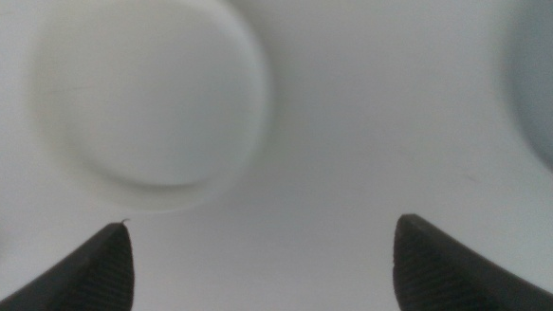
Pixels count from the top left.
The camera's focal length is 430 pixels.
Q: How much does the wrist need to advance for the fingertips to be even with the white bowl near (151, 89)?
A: about 9.3 inches
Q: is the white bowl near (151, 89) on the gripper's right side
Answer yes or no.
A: no
